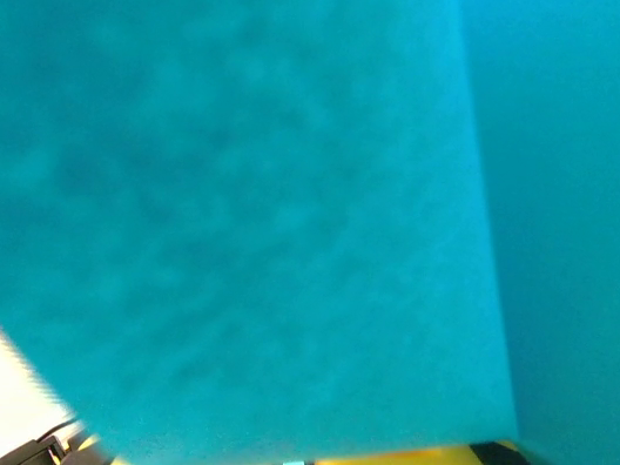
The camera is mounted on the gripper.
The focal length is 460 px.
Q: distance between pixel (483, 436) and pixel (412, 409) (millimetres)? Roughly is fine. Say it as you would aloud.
Fourteen millimetres.
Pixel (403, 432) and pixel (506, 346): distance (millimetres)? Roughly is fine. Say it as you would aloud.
Seventeen millimetres.
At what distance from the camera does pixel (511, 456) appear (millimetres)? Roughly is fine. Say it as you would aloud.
Sixty-one millimetres.
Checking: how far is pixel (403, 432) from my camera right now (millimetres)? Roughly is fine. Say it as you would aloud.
Fifty-nine millimetres.
